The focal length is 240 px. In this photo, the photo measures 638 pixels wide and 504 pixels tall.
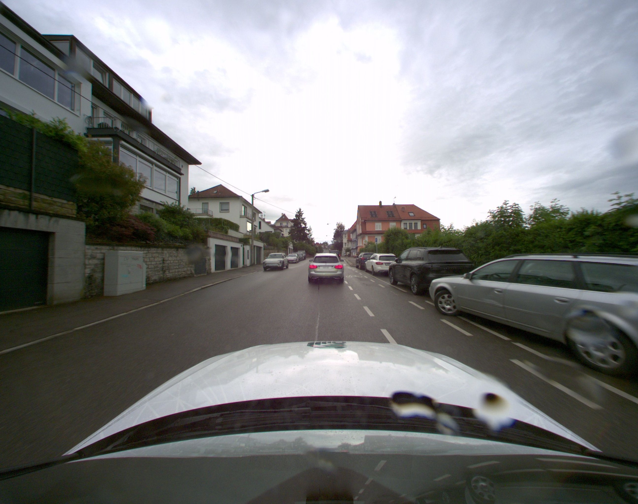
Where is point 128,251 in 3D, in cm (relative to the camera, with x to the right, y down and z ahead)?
(-826, 3, 1011)

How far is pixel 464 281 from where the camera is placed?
5.12 m

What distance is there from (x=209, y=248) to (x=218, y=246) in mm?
2364

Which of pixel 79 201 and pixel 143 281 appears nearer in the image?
pixel 79 201

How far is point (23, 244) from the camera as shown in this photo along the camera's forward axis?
6763 mm

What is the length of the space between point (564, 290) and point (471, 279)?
1.61m

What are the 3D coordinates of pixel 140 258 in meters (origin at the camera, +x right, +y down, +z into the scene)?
(-7.66, 0.31, 9.99)

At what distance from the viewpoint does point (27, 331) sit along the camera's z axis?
512 centimetres

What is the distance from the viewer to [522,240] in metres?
8.65

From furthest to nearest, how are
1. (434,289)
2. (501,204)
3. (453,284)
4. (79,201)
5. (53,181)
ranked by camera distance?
(501,204) > (79,201) > (53,181) > (434,289) > (453,284)

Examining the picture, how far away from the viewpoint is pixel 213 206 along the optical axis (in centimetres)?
4082

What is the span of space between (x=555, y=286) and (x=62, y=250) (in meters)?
12.4

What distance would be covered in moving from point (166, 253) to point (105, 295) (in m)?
4.11

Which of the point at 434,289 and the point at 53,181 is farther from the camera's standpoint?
the point at 53,181

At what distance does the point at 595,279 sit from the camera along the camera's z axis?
3337 millimetres

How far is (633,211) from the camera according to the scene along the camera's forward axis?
5.43 m

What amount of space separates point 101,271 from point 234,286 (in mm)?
4869

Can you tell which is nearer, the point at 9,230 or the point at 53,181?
the point at 9,230

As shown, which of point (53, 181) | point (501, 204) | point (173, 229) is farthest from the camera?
point (173, 229)

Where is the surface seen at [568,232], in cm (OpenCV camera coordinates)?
(715, -52, 698)

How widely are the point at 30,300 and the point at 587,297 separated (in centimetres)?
1248

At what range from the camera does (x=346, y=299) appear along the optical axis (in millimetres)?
7535

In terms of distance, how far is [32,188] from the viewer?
6.96m
